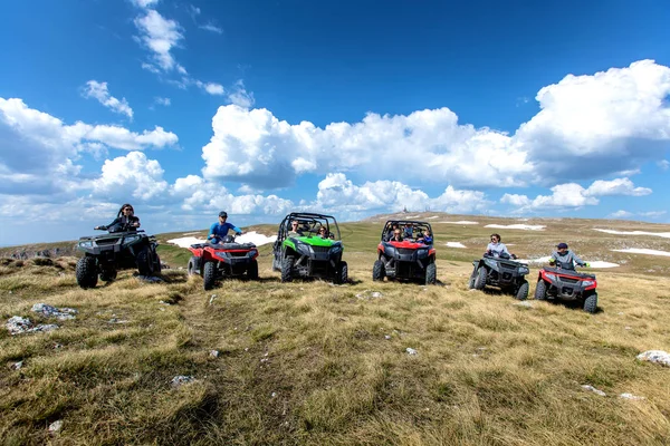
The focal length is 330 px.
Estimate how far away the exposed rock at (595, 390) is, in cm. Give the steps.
Endpoints: (581, 385), (606, 395)
Physical size ≈ 33.5 cm
Size in pixels = √((606 - 581)² + (395 - 385)²) = 27 px
Distance = focal length × physical size / size in pixels = 330 × 33.5 / 27 = 409.4 cm
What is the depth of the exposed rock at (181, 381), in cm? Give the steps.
Endpoints: (170, 382), (195, 378)
Physical size ≈ 29.2 cm
Size in pixels = √((195 - 170)² + (382 - 378)²) = 25 px
Distance = focal length × physical size / size in pixels = 330 × 29.2 / 25 = 385.4 cm
